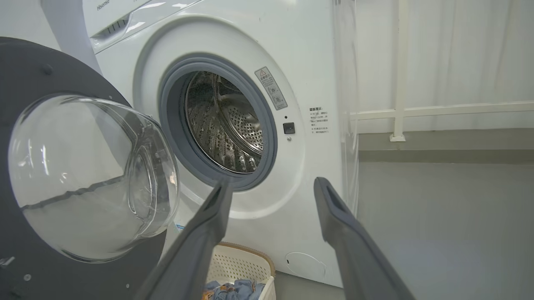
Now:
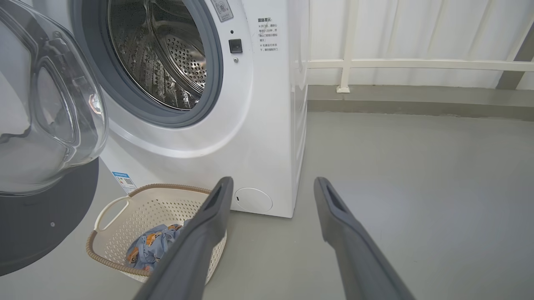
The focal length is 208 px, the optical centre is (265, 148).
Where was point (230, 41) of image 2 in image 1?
[284, 124]
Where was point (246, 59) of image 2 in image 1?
[299, 139]
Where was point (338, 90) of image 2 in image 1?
[391, 139]
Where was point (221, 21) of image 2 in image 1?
[276, 109]
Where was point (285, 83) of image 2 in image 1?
[337, 159]
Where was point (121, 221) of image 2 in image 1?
hidden
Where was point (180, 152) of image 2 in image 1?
[236, 212]
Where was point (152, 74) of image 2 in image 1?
[216, 139]
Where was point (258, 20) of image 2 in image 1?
[309, 109]
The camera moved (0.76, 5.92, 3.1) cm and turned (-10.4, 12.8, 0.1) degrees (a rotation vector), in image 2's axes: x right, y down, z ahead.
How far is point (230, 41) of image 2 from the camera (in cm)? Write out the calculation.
Same point in image 1: (284, 124)
Lens distortion: small
Corrected for the turn = (284, 124) rotated by (10.4, -12.8, -0.1) degrees = (237, 84)
Shift in y = 84 − 41 = 43 px
Pixels from centre = 84 − 148 = -64 px
Depth = (focal length × move down − pixels from centre × move ahead) / shift = (208 × 5.92 − (-64) × 3.1) / 43 = (1231.36 − (-198.4)) / 43 = 1429.76 / 43 = 33.3 cm
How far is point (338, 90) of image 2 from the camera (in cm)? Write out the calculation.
Same point in image 1: (391, 139)
Lens distortion: small
Corrected for the turn = (391, 139) rotated by (10.4, -12.8, -0.1) degrees = (336, 103)
Shift in y = 103 − 90 = 13 px
Pixels from centre = 103 − 148 = -45 px
Depth = (focal length × move down − pixels from centre × move ahead) / shift = (208 × 5.92 − (-45) × 3.1) / 13 = (1231.36 − (-139.5)) / 13 = 1370.86 / 13 = 105.5 cm
